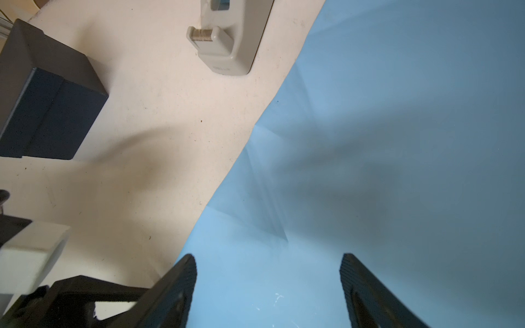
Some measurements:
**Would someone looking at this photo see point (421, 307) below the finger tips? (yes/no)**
Yes.

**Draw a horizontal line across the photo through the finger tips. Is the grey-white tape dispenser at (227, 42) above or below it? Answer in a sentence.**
In the photo, the grey-white tape dispenser at (227, 42) is above the finger tips.

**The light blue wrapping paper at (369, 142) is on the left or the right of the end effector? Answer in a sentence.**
The light blue wrapping paper at (369, 142) lies to the gripper's right.

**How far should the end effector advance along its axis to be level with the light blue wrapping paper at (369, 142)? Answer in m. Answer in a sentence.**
The axial distance from the jaws to the light blue wrapping paper at (369, 142) is 0.065 m.

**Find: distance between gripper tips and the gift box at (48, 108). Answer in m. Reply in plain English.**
Distance from the fingertips to the gift box at (48, 108): 0.349 m.

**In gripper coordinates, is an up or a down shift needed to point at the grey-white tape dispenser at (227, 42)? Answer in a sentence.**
To aim directly at the grey-white tape dispenser at (227, 42), the end effector must shift, in its own frame, up.

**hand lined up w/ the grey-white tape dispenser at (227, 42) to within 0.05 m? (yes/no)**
no

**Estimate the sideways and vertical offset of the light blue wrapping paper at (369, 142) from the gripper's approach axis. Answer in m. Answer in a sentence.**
The alignment correction needed for the light blue wrapping paper at (369, 142) in the end effector's frame is 0.076 m to the right and 0.038 m up.

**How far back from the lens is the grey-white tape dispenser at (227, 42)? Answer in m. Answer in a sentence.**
The image puts the grey-white tape dispenser at (227, 42) at a depth of 0.158 m.

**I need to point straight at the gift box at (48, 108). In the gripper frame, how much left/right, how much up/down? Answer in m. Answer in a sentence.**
To center the gift box at (48, 108) on the tool axis, the gripper moves 0.294 m to the left and 0.036 m up.

